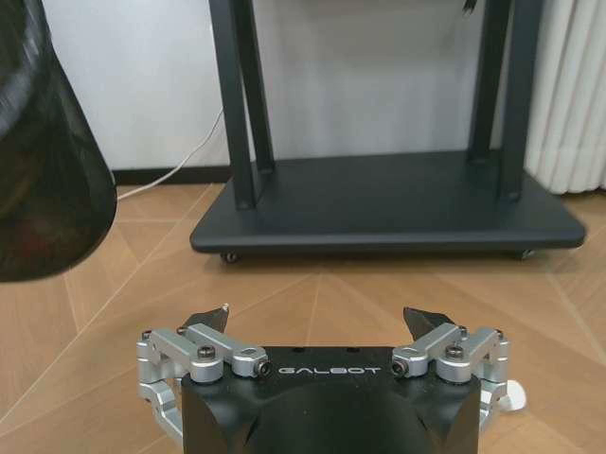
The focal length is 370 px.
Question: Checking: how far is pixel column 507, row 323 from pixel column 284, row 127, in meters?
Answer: Around 0.731 meters.

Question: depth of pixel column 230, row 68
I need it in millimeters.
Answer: Around 698 millimeters.

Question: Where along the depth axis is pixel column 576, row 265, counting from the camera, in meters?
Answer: Around 0.653 meters.

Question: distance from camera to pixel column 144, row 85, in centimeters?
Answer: Around 104.1 centimeters.

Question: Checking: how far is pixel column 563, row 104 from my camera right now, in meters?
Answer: Around 0.752 meters.

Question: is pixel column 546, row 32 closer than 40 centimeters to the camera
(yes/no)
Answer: No.

